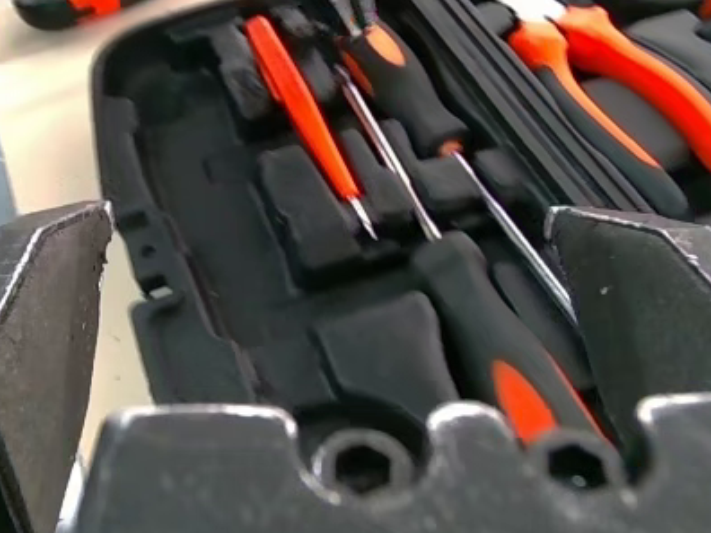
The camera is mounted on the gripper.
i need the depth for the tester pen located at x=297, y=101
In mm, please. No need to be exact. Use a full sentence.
The tester pen located at x=297, y=101 lies at roughly 260 mm from the camera.

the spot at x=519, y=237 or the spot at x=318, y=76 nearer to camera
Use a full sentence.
Of the spot at x=519, y=237 and the spot at x=318, y=76, the shallower in depth is the spot at x=519, y=237.

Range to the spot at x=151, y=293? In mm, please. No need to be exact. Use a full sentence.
The image puts the spot at x=151, y=293 at a depth of 217 mm.

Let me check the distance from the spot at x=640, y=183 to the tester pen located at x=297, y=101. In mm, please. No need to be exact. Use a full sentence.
The tester pen located at x=297, y=101 lies at a distance from the spot at x=640, y=183 of about 119 mm.

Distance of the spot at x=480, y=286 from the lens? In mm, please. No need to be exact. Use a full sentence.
The range from the camera to the spot at x=480, y=286 is 216 mm.

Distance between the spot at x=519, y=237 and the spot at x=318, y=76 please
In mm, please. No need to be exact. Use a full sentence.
As the crow flies, the spot at x=519, y=237 to the spot at x=318, y=76 is 109 mm.

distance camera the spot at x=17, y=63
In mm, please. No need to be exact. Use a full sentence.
The image puts the spot at x=17, y=63 at a depth of 320 mm.

